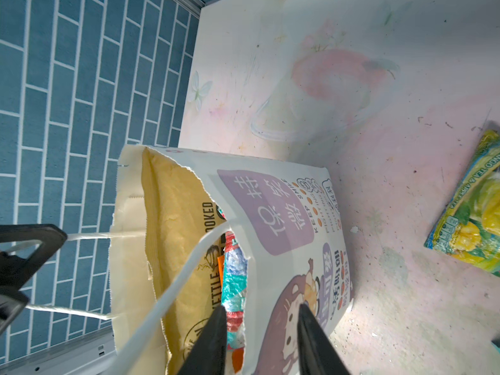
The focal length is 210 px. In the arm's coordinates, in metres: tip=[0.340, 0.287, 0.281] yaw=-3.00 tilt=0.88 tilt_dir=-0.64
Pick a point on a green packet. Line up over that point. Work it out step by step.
Green packet: pixel (494, 228)
Going straight down, the gripper lands at: (382, 248)
Error right in the picture: about 0.103 m
Error up in the picture: about 0.030 m
Picture right, in the arm's axes = (cos(yaw), sin(yaw)) = (cos(-3.00), sin(-3.00)) = (-0.990, -0.141)
Picture up, in the arm's axes = (-sin(yaw), cos(yaw)) = (0.141, -0.990)
Move = error right * picture right + error up * picture up = 0.103 * (-0.990, -0.141) + 0.030 * (0.141, -0.990) = (-0.098, -0.044) m
Target = tip + move = (0.340, 0.287) + (-0.098, -0.044) = (0.242, 0.243) m
Length of the move = sqrt((-0.098)^2 + (-0.044)^2) = 0.107 m
Lined up before moving (within 0.02 m)? 0.107 >= 0.02, so no
